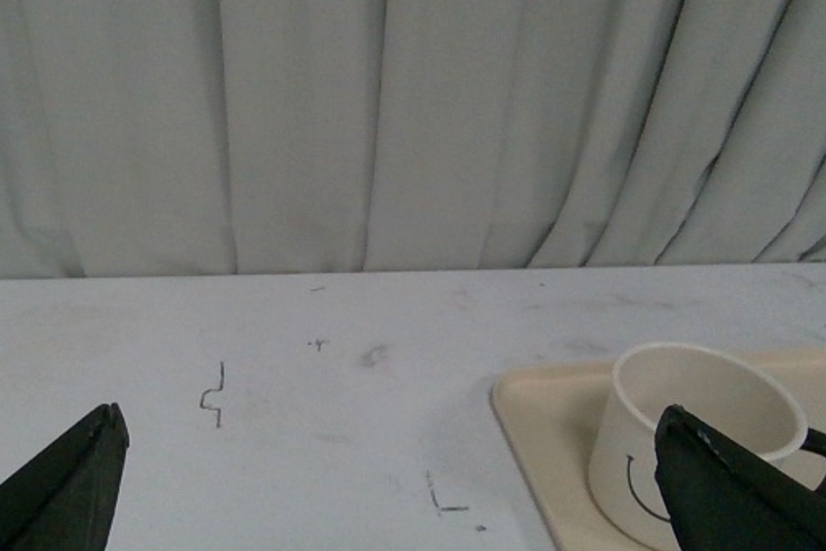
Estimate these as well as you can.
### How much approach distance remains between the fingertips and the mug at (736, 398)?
Roughly 206 mm.

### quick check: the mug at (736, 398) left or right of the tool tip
Should be right.

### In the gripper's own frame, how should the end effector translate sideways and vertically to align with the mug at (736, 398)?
You'd move 231 mm right and 177 mm down.

